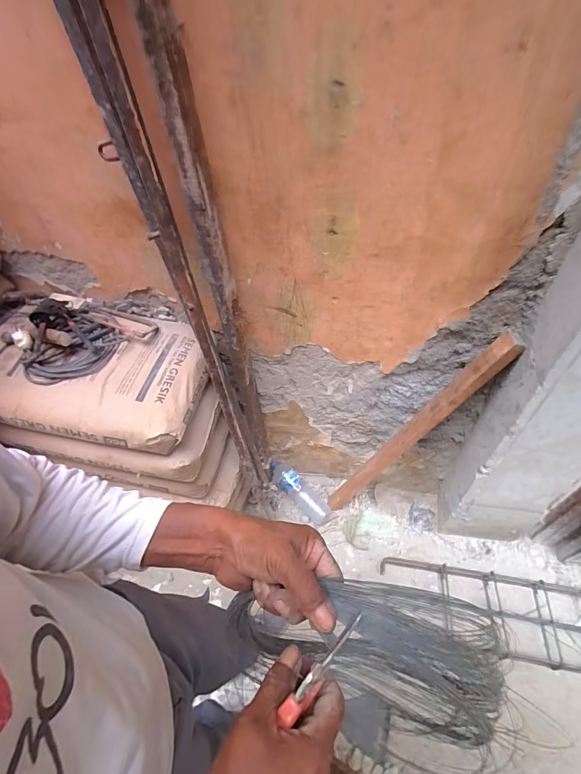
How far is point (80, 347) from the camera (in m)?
0.828
